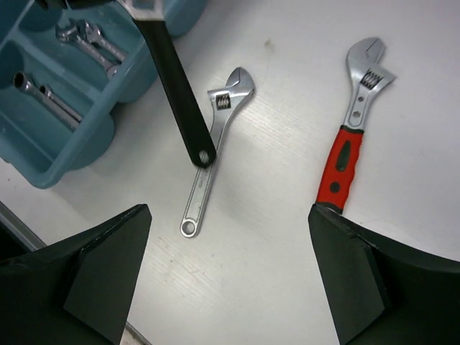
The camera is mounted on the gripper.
To protect a centred gripper from the red-handled wrench near (x=343, y=154), on which side should a bumper pad go, left or right?
A) left
B) right
Answer: B)
Relative to the gripper in the camera image, which side does the black handle near (x=175, y=90) occupy, left or right?
A) right
B) left
Answer: B)
Hauling the black handle near (x=175, y=90) over to the red-handled wrench near (x=343, y=154), which side of the black handle near (x=175, y=90) is the trailing side, left or right?
A) right
B) left
Answer: B)
